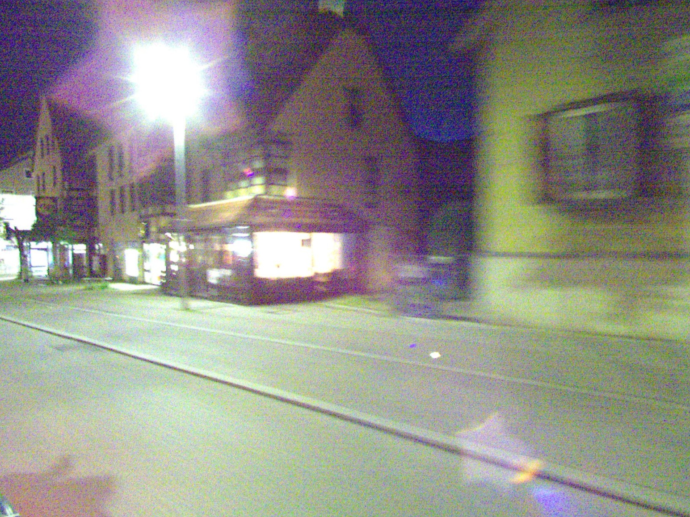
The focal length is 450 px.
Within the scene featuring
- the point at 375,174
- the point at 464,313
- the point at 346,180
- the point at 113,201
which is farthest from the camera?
the point at 113,201

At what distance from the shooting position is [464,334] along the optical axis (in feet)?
25.7

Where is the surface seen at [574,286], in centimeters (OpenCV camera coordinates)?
(369, 44, 732)

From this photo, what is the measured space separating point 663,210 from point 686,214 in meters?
0.27

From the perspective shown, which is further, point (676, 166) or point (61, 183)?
point (61, 183)

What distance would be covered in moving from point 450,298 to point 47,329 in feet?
33.6

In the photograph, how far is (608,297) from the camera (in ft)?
23.0

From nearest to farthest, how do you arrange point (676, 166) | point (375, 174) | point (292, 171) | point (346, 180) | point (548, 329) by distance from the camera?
point (676, 166), point (548, 329), point (292, 171), point (346, 180), point (375, 174)

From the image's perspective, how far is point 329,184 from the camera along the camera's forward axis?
59.8 feet

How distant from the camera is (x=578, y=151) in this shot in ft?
24.9

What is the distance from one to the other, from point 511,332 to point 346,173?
1231cm

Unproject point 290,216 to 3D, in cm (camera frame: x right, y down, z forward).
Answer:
(-184, -134, 1474)

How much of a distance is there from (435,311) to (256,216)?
6.92 m

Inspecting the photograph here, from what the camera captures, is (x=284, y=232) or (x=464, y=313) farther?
(x=284, y=232)

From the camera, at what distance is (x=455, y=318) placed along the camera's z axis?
31.7 ft

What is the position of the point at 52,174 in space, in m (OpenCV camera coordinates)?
(-23.45, -6.55, 34.79)

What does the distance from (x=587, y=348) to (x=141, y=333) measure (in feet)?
27.7

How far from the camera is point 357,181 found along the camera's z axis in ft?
63.5

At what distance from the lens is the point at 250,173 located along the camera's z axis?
54.9ft

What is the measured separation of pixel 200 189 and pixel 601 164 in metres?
19.2

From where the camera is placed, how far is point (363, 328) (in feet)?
29.0

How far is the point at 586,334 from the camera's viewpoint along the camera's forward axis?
7247 millimetres

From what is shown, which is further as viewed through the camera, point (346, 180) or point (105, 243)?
point (105, 243)
